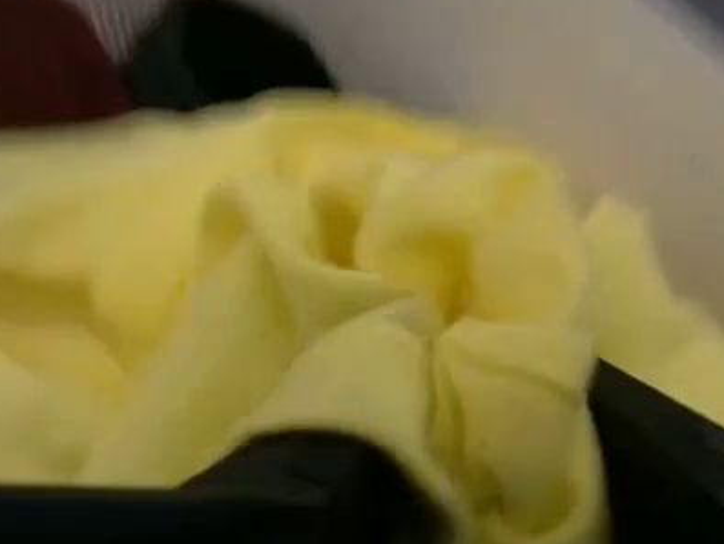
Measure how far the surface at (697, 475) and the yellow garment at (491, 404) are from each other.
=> ~1.0 inches
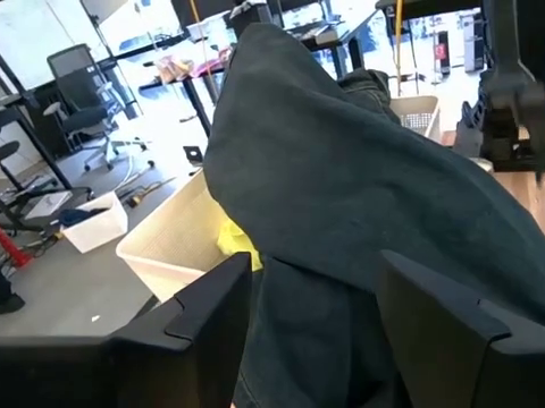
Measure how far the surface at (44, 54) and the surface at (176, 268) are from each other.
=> ~166.0 inches
